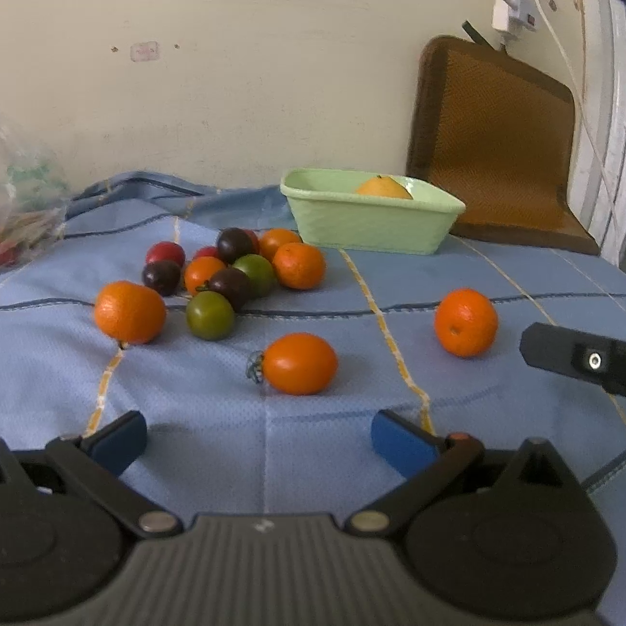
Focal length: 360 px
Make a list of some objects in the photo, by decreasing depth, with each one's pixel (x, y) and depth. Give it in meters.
brown chair: [491, 130]; 0.387 m
yellow orange fruit: [379, 185]; 0.295 m
light green plastic basket: [326, 210]; 0.286 m
orange tomato: [271, 240]; 0.270 m
red tomato: [163, 250]; 0.255 m
dark purple tomato: [233, 243]; 0.239 m
dark purple tomato: [163, 276]; 0.235 m
orange tomato: [300, 266]; 0.233 m
green tomato: [260, 272]; 0.229 m
orange tomato: [199, 271]; 0.225 m
dark purple tomato: [233, 283]; 0.208 m
green tomato: [210, 316]; 0.191 m
orange tomato: [125, 311]; 0.178 m
orange tomato: [466, 321]; 0.172 m
orange tomato: [297, 363]; 0.158 m

